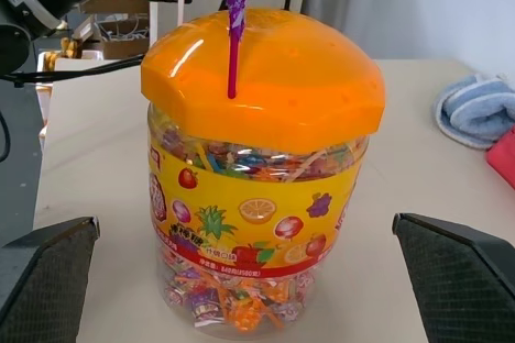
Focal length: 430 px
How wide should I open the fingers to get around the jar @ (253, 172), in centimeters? about 13.0 cm
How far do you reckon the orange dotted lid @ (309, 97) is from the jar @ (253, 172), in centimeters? about 4.8 cm
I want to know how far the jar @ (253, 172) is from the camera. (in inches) about 9.0 in
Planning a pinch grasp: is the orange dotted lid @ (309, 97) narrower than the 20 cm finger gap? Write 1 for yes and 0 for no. 1
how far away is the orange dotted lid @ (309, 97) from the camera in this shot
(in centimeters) about 21.1 cm
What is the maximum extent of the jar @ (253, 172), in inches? about 8.7 in
